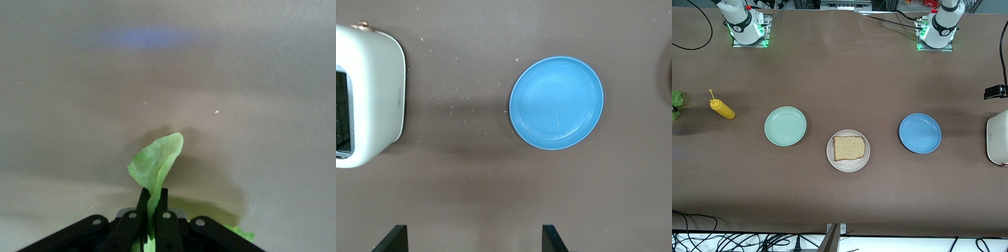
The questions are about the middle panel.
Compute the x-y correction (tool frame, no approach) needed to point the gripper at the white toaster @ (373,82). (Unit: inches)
6.6 in to the left and 5.5 in up should do it.
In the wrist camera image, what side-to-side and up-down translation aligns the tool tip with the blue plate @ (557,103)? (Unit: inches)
Jog 6.1 in to the right and 4.8 in up.
